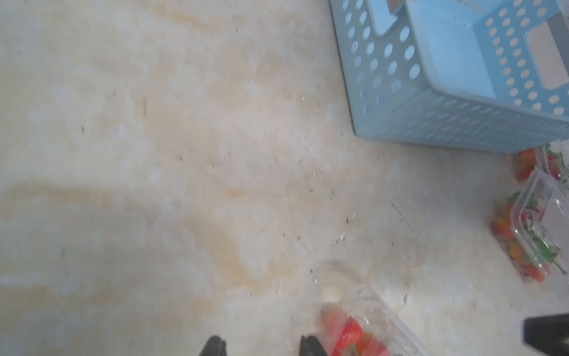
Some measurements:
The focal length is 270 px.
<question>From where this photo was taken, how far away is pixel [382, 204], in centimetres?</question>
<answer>25.0 cm</answer>
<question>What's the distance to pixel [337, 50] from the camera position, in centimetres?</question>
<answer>27.7 cm</answer>
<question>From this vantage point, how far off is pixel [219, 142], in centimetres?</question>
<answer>18.7 cm</answer>
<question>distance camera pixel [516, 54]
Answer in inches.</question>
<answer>15.0 in</answer>
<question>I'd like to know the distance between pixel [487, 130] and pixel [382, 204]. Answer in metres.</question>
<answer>0.126 m</answer>
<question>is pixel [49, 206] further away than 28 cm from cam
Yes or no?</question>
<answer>no</answer>
